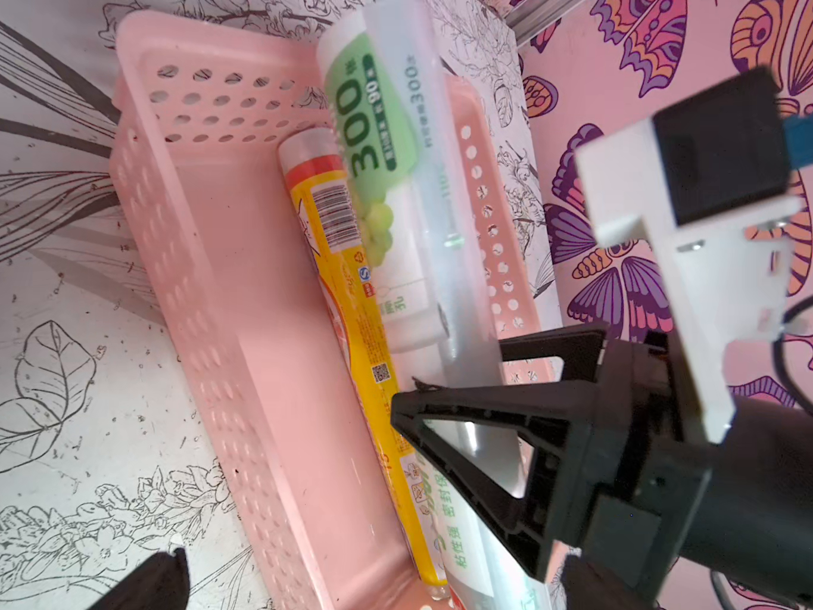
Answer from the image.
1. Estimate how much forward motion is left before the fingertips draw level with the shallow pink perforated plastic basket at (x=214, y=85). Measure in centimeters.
Around 14.1 cm.
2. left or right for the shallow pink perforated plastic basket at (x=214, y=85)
Left.
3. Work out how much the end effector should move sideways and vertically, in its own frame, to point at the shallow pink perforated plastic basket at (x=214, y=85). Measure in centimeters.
7.0 cm left and 10.6 cm up.
